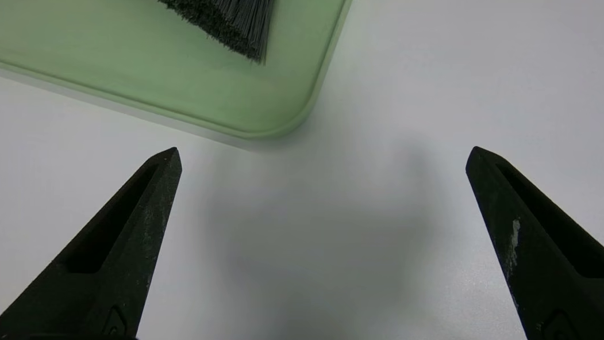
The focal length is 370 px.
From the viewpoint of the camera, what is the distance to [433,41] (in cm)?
21.7

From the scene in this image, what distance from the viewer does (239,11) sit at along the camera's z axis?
189mm

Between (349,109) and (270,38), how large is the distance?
68mm

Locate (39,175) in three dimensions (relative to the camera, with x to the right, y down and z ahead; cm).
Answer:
(-16.8, 0.4, 23.2)

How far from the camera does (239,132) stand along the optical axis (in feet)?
0.710

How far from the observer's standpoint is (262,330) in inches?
7.49

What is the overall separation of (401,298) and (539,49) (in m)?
0.154

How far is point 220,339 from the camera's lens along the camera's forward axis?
0.631 ft

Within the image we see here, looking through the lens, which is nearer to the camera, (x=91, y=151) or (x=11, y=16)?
(x=91, y=151)

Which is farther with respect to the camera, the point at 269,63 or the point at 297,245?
the point at 269,63

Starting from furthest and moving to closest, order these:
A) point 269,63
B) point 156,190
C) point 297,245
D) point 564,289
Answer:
point 269,63 > point 297,245 > point 156,190 > point 564,289

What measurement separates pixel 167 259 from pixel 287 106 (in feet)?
0.362

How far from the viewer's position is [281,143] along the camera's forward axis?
0.703 feet

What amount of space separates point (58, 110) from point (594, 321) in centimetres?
28.5

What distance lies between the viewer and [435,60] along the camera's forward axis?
21.4cm

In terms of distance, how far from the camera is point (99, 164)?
22.8 cm

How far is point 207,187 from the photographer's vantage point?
0.214m

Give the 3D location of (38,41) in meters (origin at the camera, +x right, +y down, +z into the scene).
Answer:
(-0.186, -0.091, 0.257)

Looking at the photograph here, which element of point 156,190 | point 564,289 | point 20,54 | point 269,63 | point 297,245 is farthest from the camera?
point 20,54

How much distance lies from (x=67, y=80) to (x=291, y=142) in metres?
0.161

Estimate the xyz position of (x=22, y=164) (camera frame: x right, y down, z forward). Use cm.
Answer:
(-18.3, -0.3, 23.6)

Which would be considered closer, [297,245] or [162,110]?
[297,245]

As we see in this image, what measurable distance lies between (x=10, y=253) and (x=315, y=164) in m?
0.196
